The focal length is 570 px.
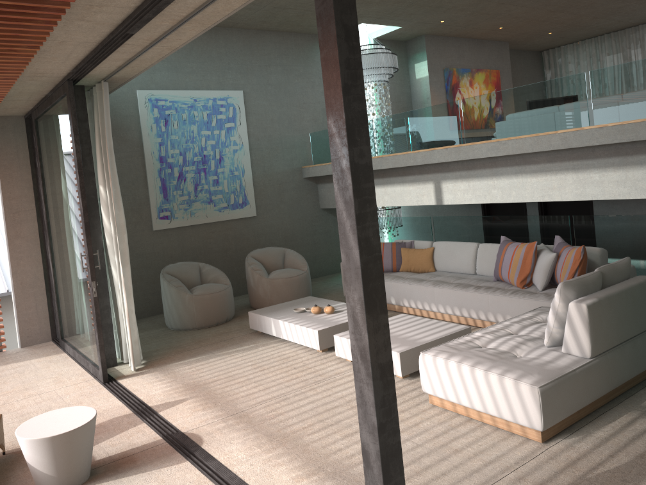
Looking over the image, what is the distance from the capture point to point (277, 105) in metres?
9.45

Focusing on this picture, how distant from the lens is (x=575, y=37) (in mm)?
12543

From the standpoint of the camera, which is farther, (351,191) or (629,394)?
(629,394)

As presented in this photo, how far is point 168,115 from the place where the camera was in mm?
8326

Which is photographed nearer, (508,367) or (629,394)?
(508,367)

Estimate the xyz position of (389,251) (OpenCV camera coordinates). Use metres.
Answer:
(0.89, 0.11, 7.57)

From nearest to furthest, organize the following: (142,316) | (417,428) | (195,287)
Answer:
(417,428)
(195,287)
(142,316)

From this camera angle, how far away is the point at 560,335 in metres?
3.99

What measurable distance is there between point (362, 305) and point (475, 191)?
208 inches

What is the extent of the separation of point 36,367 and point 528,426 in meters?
5.29

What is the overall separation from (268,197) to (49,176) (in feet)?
12.0

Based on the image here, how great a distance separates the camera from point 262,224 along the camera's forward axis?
30.7ft

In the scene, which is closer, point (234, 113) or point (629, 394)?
point (629, 394)

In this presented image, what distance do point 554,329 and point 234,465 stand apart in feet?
7.63

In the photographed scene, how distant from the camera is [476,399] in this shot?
383cm

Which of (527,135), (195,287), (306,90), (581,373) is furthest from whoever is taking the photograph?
(306,90)

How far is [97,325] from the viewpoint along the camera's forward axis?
5.49 meters

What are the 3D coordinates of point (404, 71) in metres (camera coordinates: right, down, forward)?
(1.64, -3.43, 11.15)

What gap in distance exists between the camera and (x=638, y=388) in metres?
4.16

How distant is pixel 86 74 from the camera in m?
5.08

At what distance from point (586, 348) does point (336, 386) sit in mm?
1986

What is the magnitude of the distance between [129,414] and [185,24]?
3.14 meters

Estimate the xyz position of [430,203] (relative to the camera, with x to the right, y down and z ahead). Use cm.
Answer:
(150, -55, 789)
